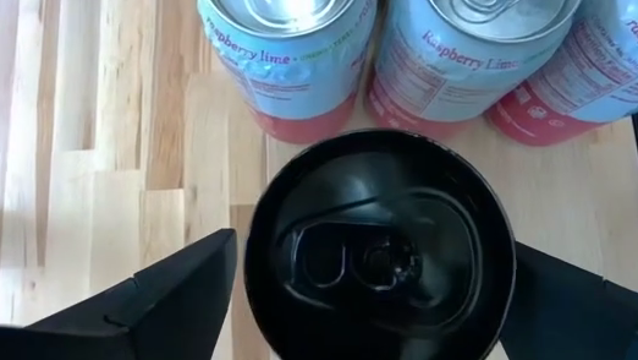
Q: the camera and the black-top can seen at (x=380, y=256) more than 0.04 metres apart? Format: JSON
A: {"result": true}
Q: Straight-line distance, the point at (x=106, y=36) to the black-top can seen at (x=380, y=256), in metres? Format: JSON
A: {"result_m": 0.439}
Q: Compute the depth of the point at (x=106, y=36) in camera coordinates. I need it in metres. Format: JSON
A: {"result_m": 0.412}
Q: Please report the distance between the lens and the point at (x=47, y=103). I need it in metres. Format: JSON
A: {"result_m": 0.401}
